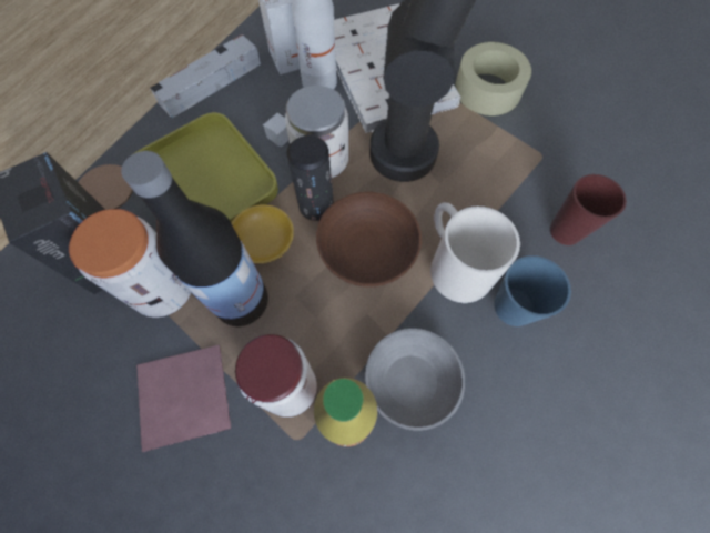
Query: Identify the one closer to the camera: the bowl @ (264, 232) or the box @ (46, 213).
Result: The box
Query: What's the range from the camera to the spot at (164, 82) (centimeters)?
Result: 70.2 centimetres
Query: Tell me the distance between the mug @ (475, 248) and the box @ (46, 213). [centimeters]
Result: 52.8 centimetres
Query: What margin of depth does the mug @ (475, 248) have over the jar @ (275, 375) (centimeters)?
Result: 20.9 centimetres
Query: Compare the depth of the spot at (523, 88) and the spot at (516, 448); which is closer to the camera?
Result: The spot at (516, 448)
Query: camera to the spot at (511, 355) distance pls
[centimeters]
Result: 56.5 centimetres
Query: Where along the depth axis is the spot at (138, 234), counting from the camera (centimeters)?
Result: 46.5 centimetres
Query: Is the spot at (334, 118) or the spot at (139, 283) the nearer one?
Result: The spot at (139, 283)
